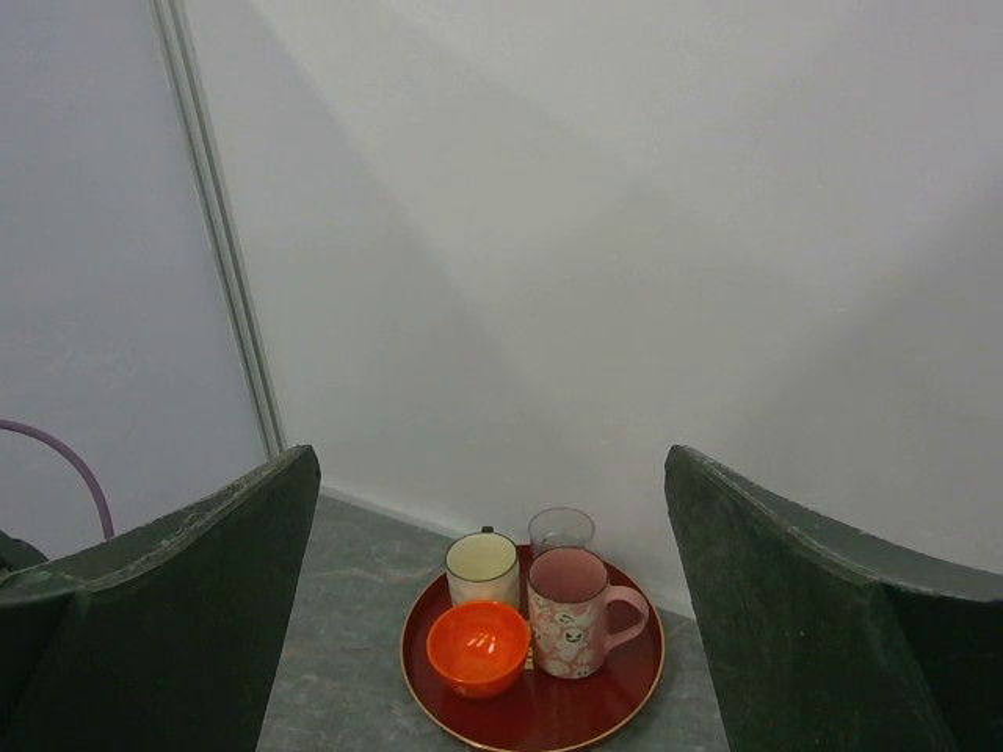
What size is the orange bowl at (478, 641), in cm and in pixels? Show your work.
Real size ≈ 10.7 cm
Edges: (427, 650), (527, 650)
Size in the image = 527 - 427 = 100 px
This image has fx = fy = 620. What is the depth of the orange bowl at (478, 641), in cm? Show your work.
Distance = focal length · real size / size in the image = 620 · 10.7 / 100 = 66.3 cm
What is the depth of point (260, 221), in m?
0.904
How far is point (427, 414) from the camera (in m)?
0.889
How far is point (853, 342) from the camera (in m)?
0.570
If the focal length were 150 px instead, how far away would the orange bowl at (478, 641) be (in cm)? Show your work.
Distance = focal length · real size / size in the image = 150 · 10.7 / 100 = 16.1 cm
